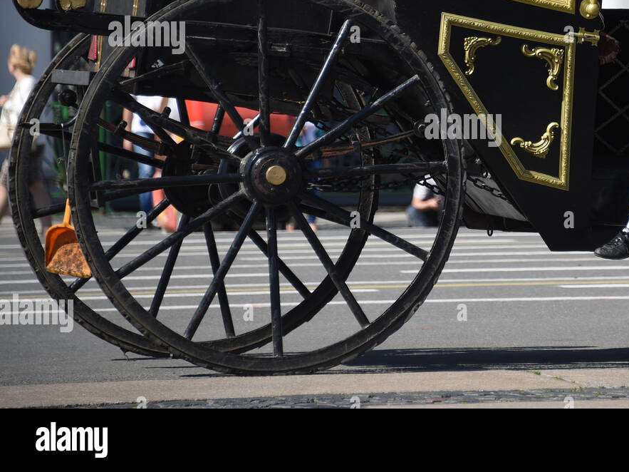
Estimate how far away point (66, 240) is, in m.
10.984
